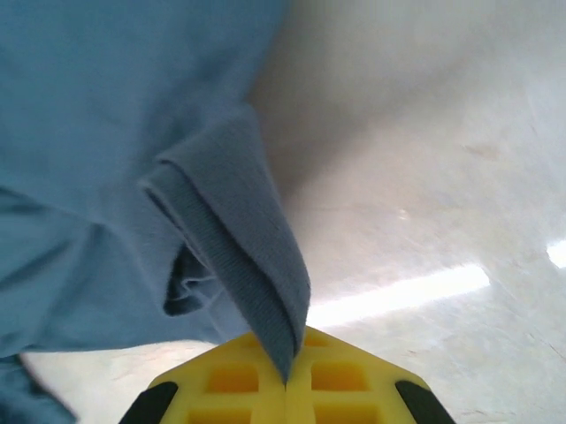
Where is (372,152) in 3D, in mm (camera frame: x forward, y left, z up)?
(157, -42, 27)

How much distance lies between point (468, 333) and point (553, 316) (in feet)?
0.114

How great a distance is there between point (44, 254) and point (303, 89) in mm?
213

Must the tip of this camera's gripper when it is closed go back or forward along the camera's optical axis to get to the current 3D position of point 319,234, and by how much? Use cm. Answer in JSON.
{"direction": "forward", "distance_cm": 8.5}

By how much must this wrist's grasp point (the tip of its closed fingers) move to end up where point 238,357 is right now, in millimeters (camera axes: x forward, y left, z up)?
(-21, 10, 5)

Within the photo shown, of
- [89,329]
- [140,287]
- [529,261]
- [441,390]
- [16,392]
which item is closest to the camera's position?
[529,261]

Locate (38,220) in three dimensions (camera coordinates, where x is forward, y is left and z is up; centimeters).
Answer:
(23.5, 16.4, -0.5)

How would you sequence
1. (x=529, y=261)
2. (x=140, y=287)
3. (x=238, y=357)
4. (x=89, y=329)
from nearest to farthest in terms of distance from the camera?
(x=238, y=357) < (x=529, y=261) < (x=140, y=287) < (x=89, y=329)

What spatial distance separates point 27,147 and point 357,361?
0.790 feet

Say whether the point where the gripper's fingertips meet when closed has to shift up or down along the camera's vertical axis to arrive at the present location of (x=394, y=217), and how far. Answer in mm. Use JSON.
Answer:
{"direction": "up", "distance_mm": 33}

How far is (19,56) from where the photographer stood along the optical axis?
0.655 ft

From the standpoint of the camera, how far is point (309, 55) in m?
0.153

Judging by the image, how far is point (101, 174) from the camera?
20.3 centimetres

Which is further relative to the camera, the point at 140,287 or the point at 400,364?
the point at 140,287

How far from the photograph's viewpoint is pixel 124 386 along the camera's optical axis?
277mm

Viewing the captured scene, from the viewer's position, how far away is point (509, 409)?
16.9 cm

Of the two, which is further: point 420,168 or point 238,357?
point 420,168

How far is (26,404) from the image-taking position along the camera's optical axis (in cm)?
32.5

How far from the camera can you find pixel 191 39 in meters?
0.161

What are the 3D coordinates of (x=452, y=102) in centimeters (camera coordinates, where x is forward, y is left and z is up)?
(14.0, -7.0, 4.5)

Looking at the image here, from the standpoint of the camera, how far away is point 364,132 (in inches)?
6.11

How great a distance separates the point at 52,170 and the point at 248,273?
0.661 feet

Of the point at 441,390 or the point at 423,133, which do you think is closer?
the point at 423,133

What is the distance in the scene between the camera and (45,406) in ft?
1.059

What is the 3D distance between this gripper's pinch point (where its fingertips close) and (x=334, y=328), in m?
0.106

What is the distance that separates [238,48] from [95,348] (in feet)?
0.789
